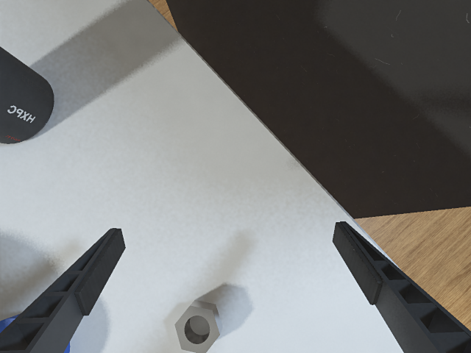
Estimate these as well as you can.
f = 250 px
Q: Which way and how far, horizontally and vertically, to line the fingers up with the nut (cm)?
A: left 2.6 centimetres / down 8.4 centimetres
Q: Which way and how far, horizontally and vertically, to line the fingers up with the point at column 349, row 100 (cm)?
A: right 18.5 centimetres / up 2.7 centimetres
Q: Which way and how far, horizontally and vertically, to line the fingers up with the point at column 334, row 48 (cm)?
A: right 14.4 centimetres / up 9.5 centimetres
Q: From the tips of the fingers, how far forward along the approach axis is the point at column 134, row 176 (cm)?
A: 8.1 centimetres
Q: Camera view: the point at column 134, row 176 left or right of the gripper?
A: left
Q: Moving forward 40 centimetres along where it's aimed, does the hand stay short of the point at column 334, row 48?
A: no
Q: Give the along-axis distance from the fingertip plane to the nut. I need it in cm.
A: 0.7 centimetres
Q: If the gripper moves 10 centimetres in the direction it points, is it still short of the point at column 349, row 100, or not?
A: yes
